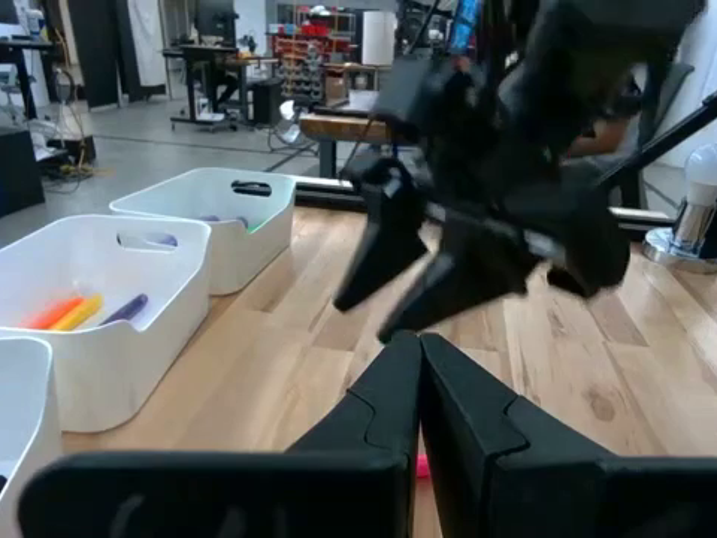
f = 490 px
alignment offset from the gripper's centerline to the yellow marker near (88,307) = 10.8 in to the left, 4.7 in down.
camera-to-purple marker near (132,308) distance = 17.4 in.
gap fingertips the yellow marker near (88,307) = 16.7 in.
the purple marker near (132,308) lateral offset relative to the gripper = 9.5 in to the left.
